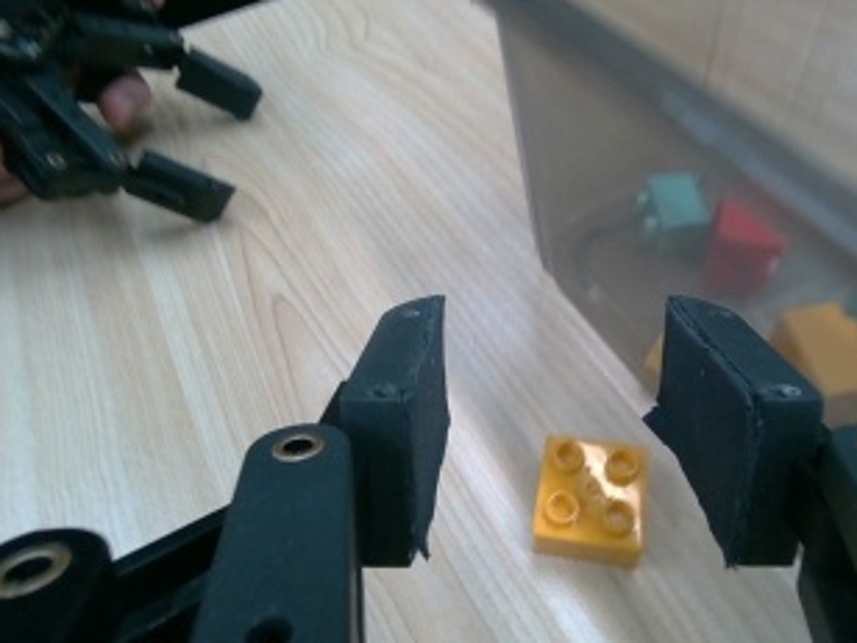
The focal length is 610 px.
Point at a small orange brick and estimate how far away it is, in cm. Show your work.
Pixel: (591, 502)
Opposite edges: (585, 556), (601, 443)
Span in pixels = √((601 − 585)² + (556 − 443)²) = 114 px
Actual span ≈ 3.3 cm
Depth = focal length × actual span / span in pixels = 610 × 3.3 / 114 = 17.7 cm
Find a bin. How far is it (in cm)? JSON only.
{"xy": [697, 143], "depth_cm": 10.4}
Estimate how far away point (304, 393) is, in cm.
22.6
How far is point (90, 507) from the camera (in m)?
0.205
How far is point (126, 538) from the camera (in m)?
0.198
